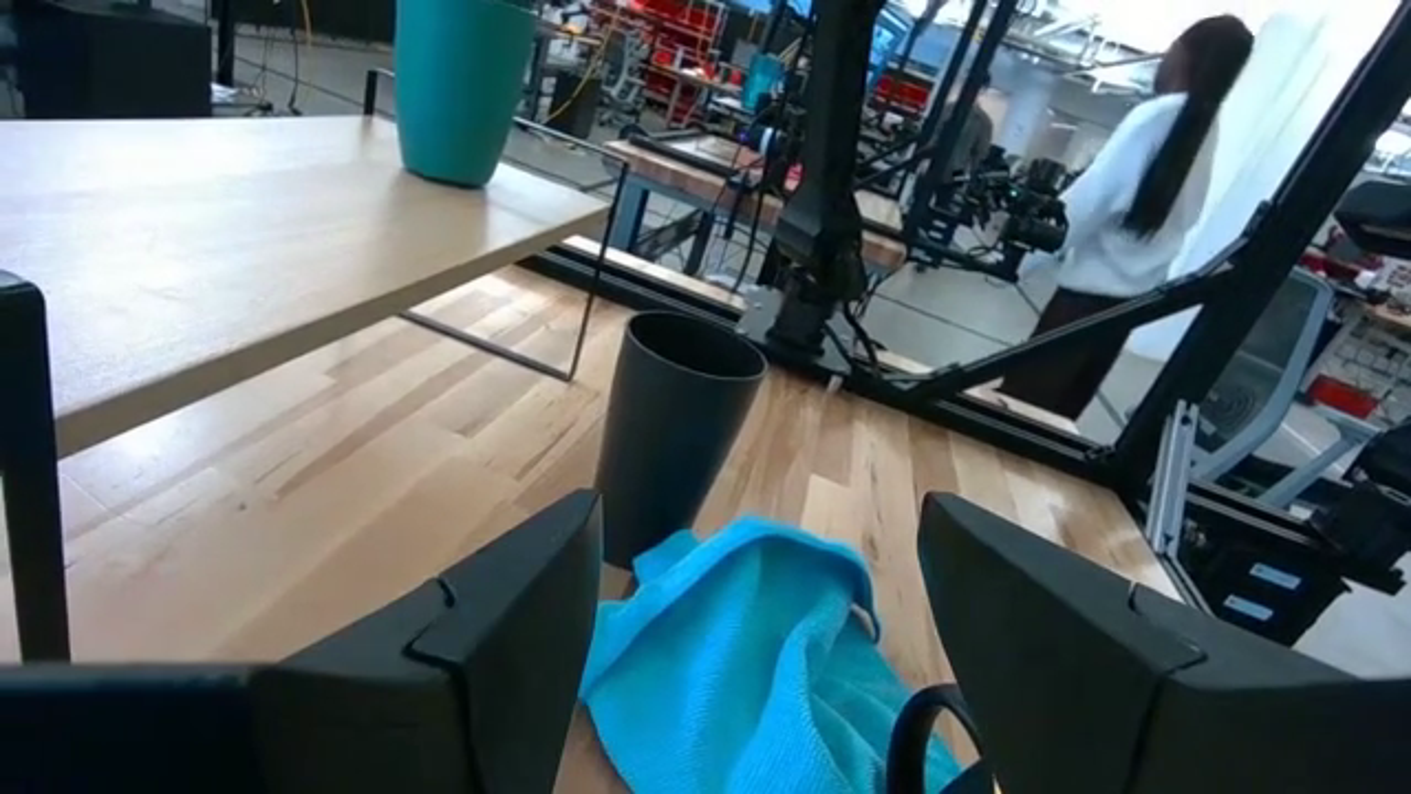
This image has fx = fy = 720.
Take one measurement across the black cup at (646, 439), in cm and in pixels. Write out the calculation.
True span: about 6.6 cm
Edge pixels: (604, 428), (723, 460)
Span in the image = sqrt((723 - 604)^2 + (460 - 428)^2) = 123 px
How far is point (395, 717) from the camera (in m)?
0.050
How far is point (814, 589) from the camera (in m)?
0.367
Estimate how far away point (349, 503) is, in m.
0.381
